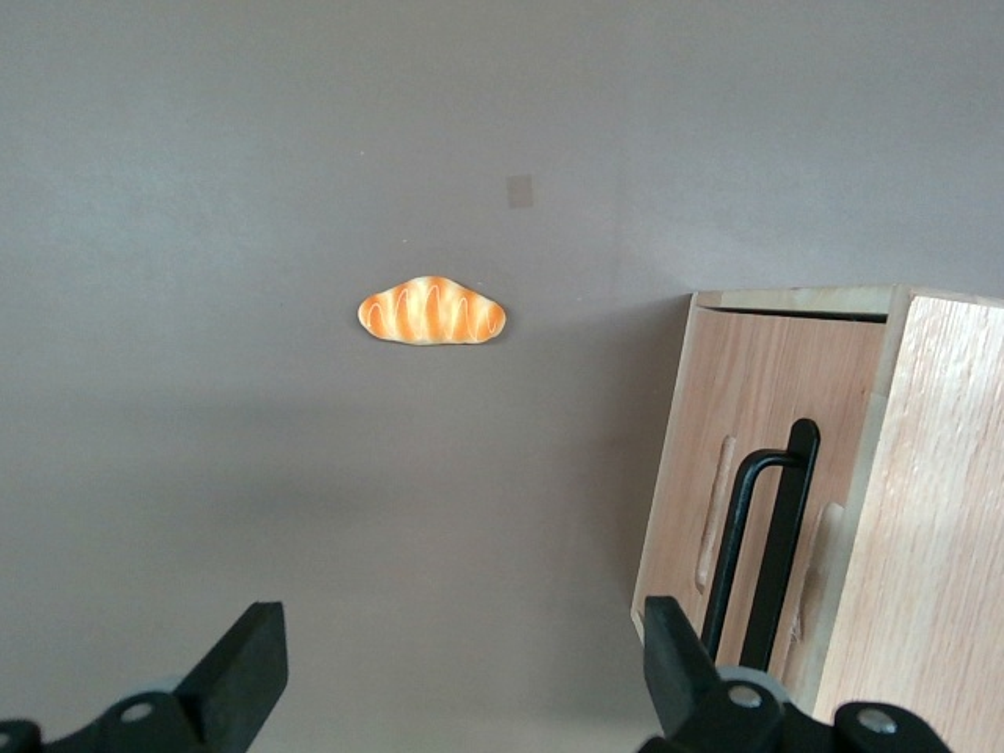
(1) If sunlight bounced off a mirror at the handle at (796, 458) and landed on the croissant, which way in the frame would the reflected light travel, left or right?
1: left
2: right
Solution: 1
(2) To bring the handle horizontally closer to the croissant, is moving it leftward in the image the wrong way?
1: no
2: yes
Solution: 1
(3) Should the photographer's focus distance for the croissant be set farther or nearer compared with that for the handle?
1: nearer
2: farther
Solution: 2
(4) Suppose a cable pulls the croissant and the handle toward the lens at the same speed. Does the croissant arrive first?
1: no
2: yes
Solution: 1
